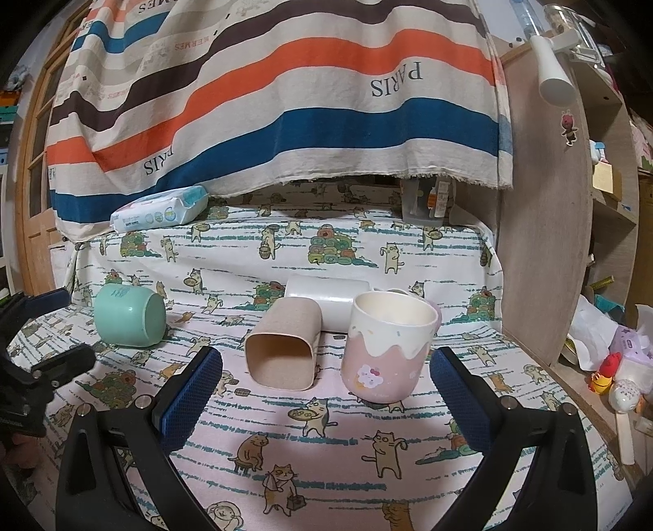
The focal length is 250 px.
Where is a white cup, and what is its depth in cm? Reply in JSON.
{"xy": [334, 295], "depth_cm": 32.8}
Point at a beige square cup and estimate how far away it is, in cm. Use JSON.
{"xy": [282, 345], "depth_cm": 28.7}
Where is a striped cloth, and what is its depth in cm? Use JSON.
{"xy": [232, 96], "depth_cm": 34.4}
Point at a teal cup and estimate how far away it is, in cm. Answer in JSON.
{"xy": [130, 314], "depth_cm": 24.6}
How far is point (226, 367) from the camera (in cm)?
27.1
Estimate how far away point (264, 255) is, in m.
0.395
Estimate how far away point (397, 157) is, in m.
0.355
